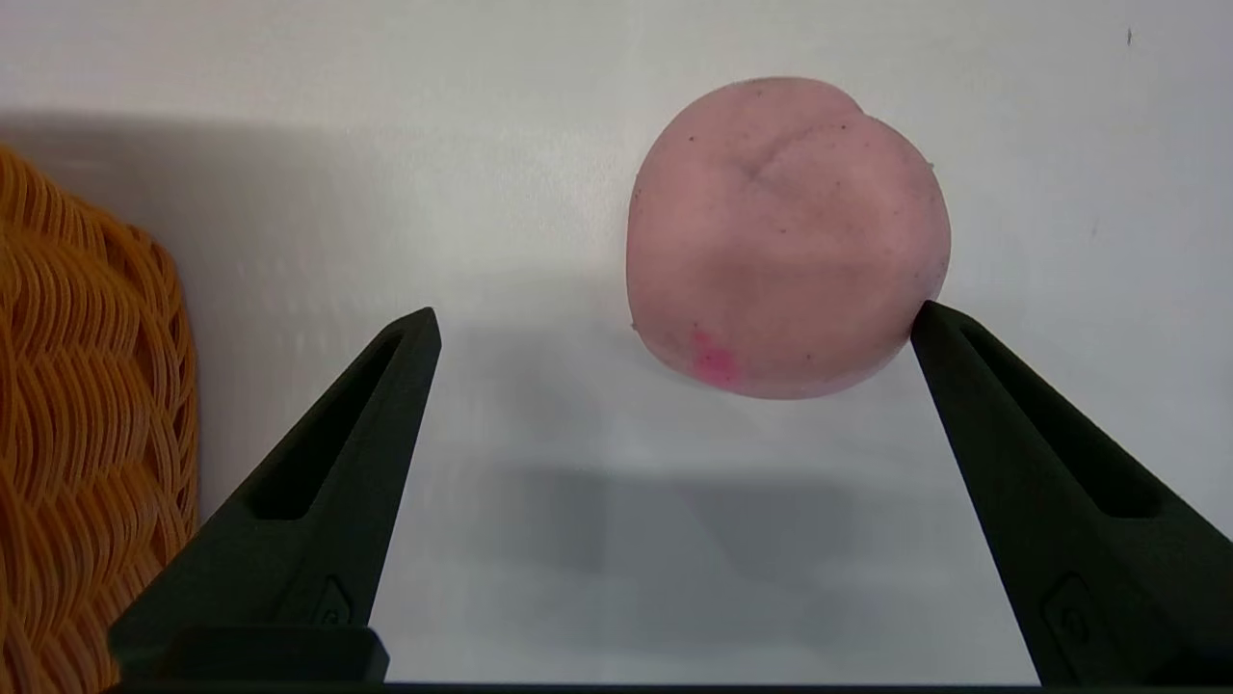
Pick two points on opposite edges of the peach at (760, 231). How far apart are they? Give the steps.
Real span ≈ 6.8 cm
Opposite edges: (647, 156), (910, 332)
Span in the image = √((910 - 647)² + (332 - 156)²) = 316 px
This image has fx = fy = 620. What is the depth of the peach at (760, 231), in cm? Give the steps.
Depth = focal length × real span / span in the image = 620 × 6.8 / 316 = 13.3 cm
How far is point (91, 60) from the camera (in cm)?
18.1
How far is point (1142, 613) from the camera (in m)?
0.067
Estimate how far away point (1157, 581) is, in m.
0.068
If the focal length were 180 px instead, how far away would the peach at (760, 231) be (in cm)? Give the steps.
Depth = focal length × real span / span in the image = 180 × 6.8 / 316 = 3.9 cm
